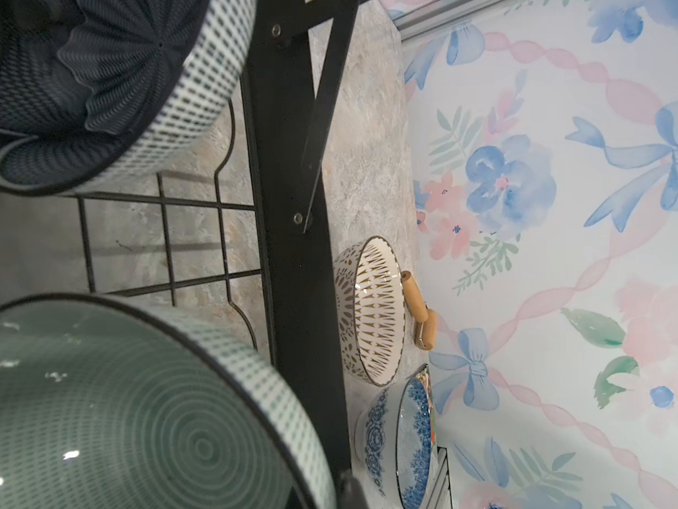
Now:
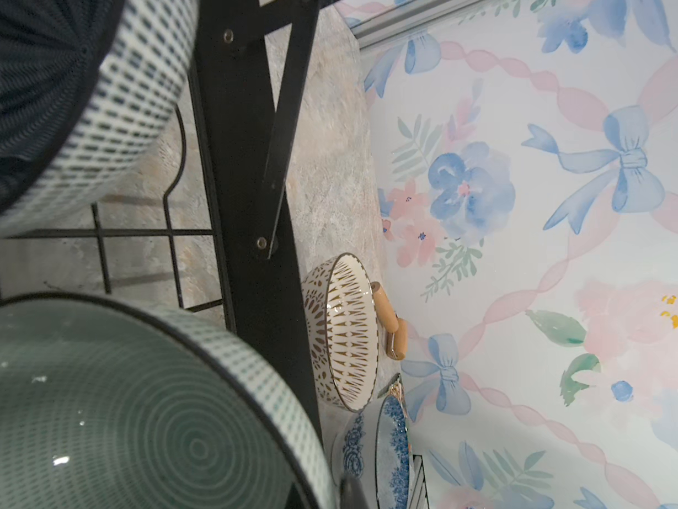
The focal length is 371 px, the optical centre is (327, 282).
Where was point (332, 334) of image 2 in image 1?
[360, 314]
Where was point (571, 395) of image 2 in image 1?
[606, 398]
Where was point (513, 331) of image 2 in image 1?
[546, 329]
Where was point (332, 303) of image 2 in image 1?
[362, 285]
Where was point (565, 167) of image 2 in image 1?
[611, 162]
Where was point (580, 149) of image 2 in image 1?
[629, 143]
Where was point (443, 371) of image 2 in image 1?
[472, 366]
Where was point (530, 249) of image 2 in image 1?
[569, 246]
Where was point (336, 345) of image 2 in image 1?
[363, 325]
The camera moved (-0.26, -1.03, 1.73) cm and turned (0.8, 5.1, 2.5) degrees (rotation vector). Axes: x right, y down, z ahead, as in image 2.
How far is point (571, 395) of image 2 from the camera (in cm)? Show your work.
In image 1: (606, 398)
Lens distortion: small, but non-square pixels can throw off triangulation
Estimated depth ~ 60.5 cm
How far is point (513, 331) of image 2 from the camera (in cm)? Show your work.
In image 1: (546, 329)
Lens distortion: small
Corrected for the turn = (546, 329) rotated by (-0.8, -5.1, -2.5) degrees = (506, 323)
Disparity in y = 323 - 331 = -8 px, too small to triangulate
Estimated depth ~ 62.7 cm
